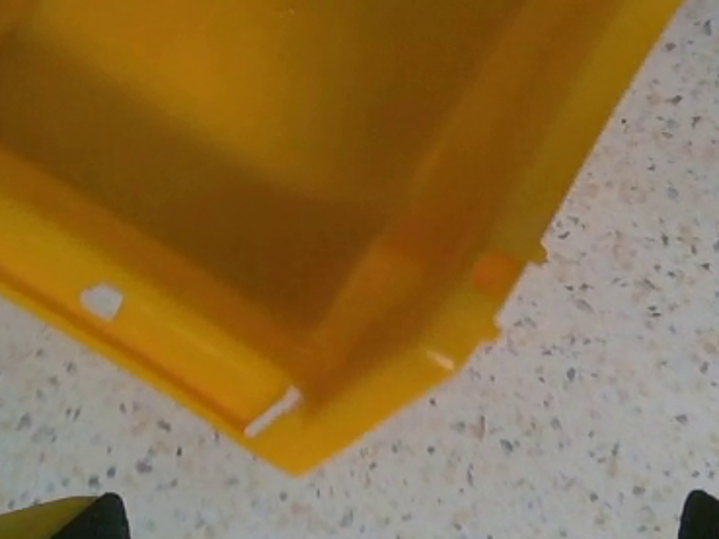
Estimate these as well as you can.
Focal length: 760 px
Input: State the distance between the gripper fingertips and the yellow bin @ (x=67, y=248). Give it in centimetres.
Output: 8.8 centimetres
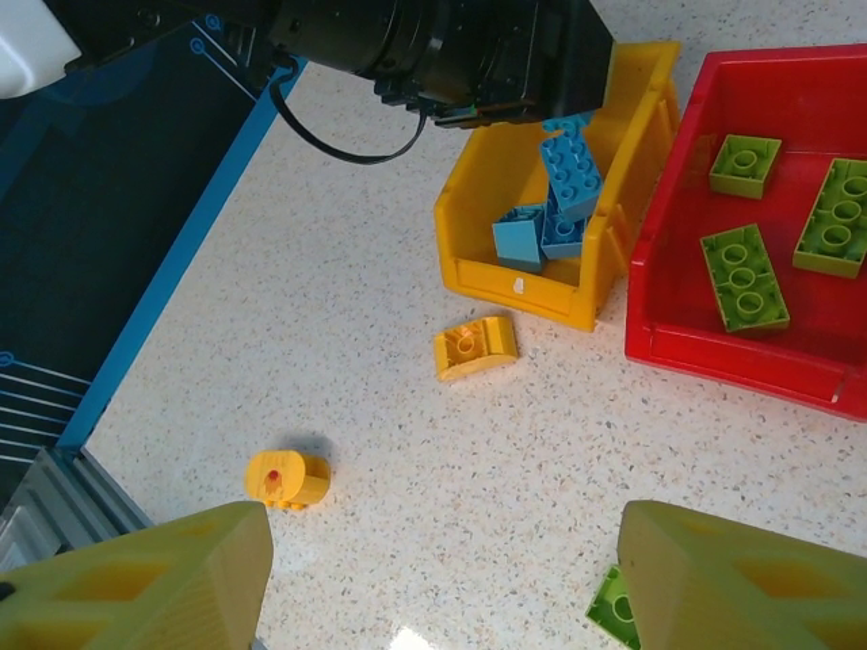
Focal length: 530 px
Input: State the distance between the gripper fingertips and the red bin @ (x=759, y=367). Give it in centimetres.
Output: 24.4 centimetres
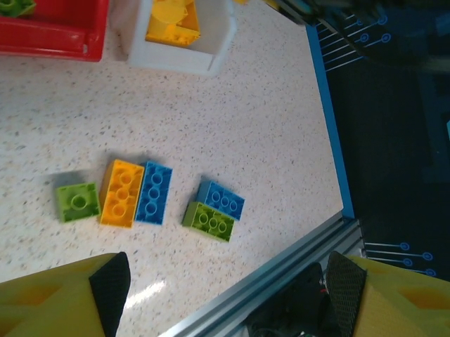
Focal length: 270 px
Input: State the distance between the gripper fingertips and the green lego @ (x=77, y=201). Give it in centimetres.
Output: 20.0 centimetres
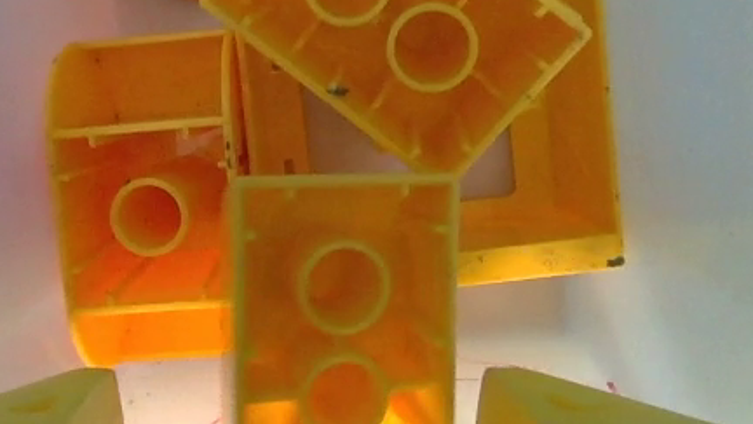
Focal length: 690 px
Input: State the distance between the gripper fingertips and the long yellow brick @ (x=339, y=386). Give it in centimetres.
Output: 0.7 centimetres
